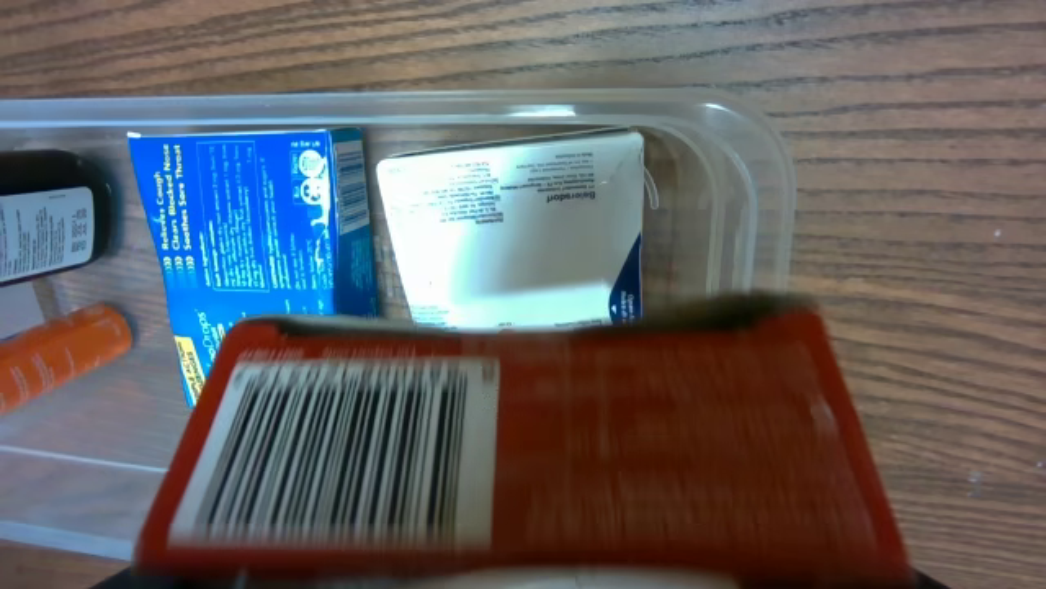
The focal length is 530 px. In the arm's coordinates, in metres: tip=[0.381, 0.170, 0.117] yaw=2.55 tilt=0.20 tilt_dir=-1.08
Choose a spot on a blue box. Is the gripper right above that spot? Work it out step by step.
Blue box: at (252, 195)
Spot straight below the gripper: (562, 321)
Error right in the picture ~ -0.114 m
Error up in the picture ~ 0.035 m
Picture right, in the arm's axes = (cos(yaw), sin(yaw)) = (cos(2.55), sin(2.55)) = (-0.830, 0.558)
Picture up, in the arm's axes = (-sin(yaw), cos(yaw)) = (-0.558, -0.830)
Move = error right * picture right + error up * picture up = -0.114 * (-0.830, 0.558) + 0.035 * (-0.558, -0.830) = (0.075, -0.093) m
Goal = tip + move = (0.381, 0.170) + (0.075, -0.093) = (0.456, 0.077) m
Distance to move = sqrt(0.075**2 + (-0.093)**2) = 0.119 m
Lined up (within 0.02 m)? 0.119 >= 0.02, so no
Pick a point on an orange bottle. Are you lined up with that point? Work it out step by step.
Orange bottle: at (77, 342)
Spot straight below the gripper: (562, 321)
Error right in the picture ~ -0.221 m
Error up in the picture ~ -0.037 m
Picture right, in the arm's axes = (cos(yaw), sin(yaw)) = (cos(2.55), sin(2.55)) = (-0.830, 0.558)
Picture up, in the arm's axes = (-sin(yaw), cos(yaw)) = (-0.558, -0.830)
Move = error right * picture right + error up * picture up = -0.221 * (-0.830, 0.558) + (-0.037) * (-0.558, -0.830) = (0.204, -0.093) m
Goal = tip + move = (0.381, 0.170) + (0.204, -0.093) = (0.585, 0.077) m
Distance to move = sqrt(0.204**2 + (-0.093)**2) = 0.224 m
Lined up (within 0.02 m)? 0.224 >= 0.02, so no
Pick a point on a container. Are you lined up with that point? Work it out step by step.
Container: at (89, 440)
Spot straight below the gripper: (562, 321)
Error right in the picture ~ -0.269 m
Error up in the picture ~ -0.113 m
Picture right, in the arm's axes = (cos(yaw), sin(yaw)) = (cos(2.55), sin(2.55)) = (-0.830, 0.558)
Picture up, in the arm's axes = (-sin(yaw), cos(yaw)) = (-0.558, -0.830)
Move = error right * picture right + error up * picture up = -0.269 * (-0.830, 0.558) + (-0.113) * (-0.558, -0.830) = (0.286, -0.056) m
Goal = tip + move = (0.381, 0.170) + (0.286, -0.056) = (0.667, 0.114) m
Distance to move = sqrt(0.286**2 + (-0.056)**2) = 0.291 m
Lined up (within 0.02 m)? 0.291 >= 0.02, so no
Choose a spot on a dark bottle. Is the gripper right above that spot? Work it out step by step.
Dark bottle: at (56, 195)
Spot straight below the gripper: (562, 321)
Error right in the picture ~ -0.207 m
Error up in the picture ~ 0.031 m
Picture right, in the arm's axes = (cos(yaw), sin(yaw)) = (cos(2.55), sin(2.55)) = (-0.830, 0.558)
Picture up, in the arm's axes = (-sin(yaw), cos(yaw)) = (-0.558, -0.830)
Move = error right * picture right + error up * picture up = -0.207 * (-0.830, 0.558) + 0.031 * (-0.558, -0.830) = (0.155, -0.141) m
Goal = tip + move = (0.381, 0.170) + (0.155, -0.141) = (0.536, 0.029) m
Distance to move = sqrt(0.155**2 + (-0.141)**2) = 0.210 m
Lined up (within 0.02 m)? 0.210 >= 0.02, so no
